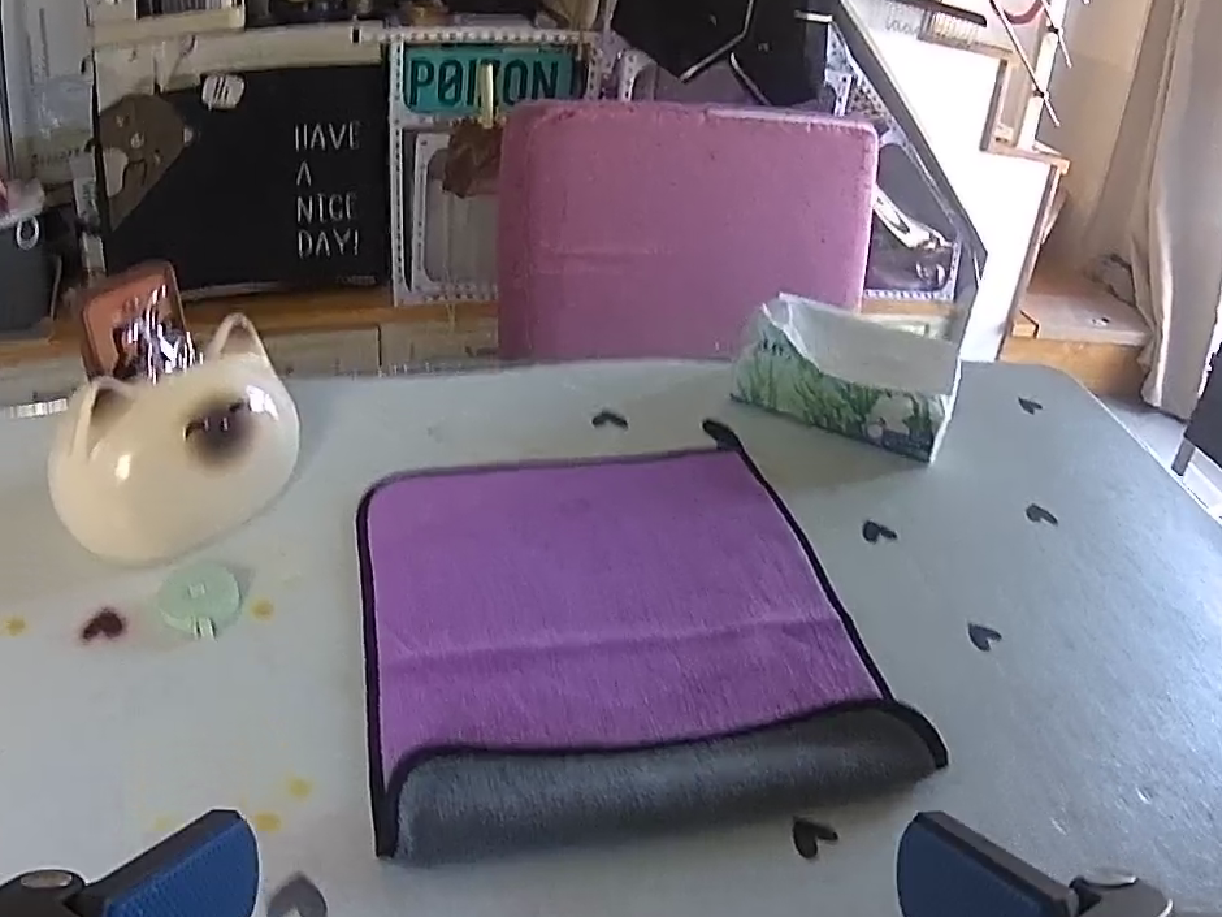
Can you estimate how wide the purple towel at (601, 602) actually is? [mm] ~294 millimetres
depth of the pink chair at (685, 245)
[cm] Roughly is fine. ~174 centimetres
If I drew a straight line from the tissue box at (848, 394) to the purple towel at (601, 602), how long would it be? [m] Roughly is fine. ~0.29 metres
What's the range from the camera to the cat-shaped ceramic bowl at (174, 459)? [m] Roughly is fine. ~0.55 metres
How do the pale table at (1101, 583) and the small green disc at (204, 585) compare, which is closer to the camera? the small green disc
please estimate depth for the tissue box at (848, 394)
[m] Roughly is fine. ~0.72 metres
